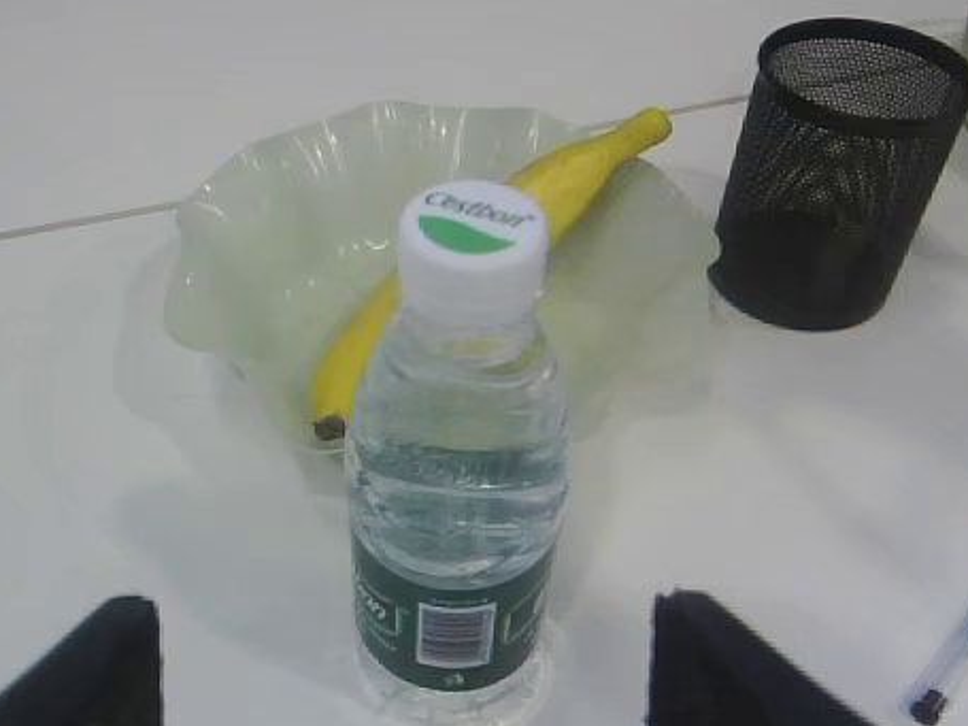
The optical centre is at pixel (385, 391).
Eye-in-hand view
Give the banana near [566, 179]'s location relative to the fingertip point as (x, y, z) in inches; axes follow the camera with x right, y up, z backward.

2.9, 4.7, -12.5

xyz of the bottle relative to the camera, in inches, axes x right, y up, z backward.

0.7, -0.5, -9.6

